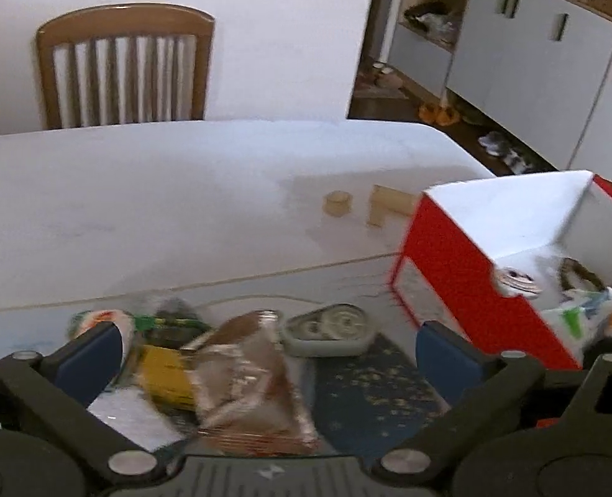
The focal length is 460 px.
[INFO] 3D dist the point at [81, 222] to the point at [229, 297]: 17.2 centimetres.
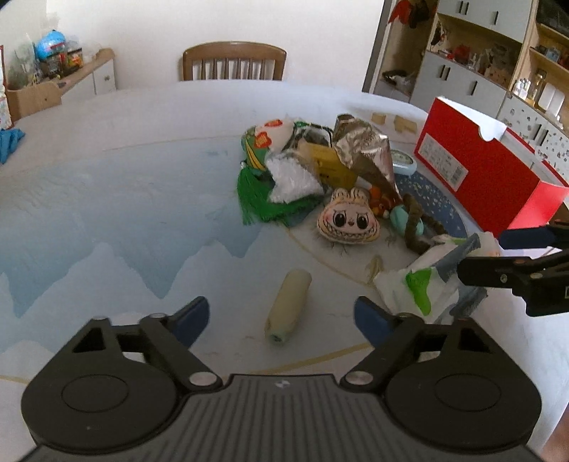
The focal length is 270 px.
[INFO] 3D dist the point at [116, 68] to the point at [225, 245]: 119.9 centimetres.
